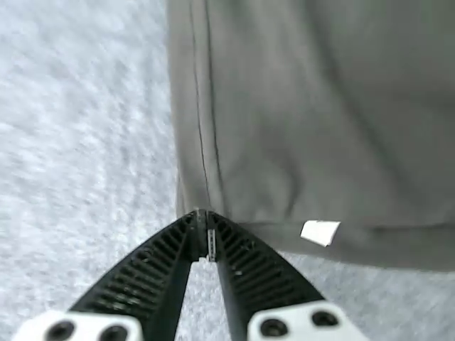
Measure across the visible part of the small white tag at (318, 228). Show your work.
Real size ≈ 1.6 cm
Endpoints: (304, 223), (334, 234)
Apparent size = √((334 - 304)² + (234 - 223)²) = 32 px
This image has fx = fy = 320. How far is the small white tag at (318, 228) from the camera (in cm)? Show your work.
Depth = focal length × real size / apparent size = 320 × 1.6 / 32 = 16.0 cm
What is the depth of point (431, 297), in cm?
18.0
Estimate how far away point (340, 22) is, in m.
0.143
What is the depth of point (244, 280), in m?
0.090
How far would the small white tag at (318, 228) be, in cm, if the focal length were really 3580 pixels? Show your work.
Depth = focal length × real size / apparent size = 3580 × 1.6 / 32 = 179.0 cm
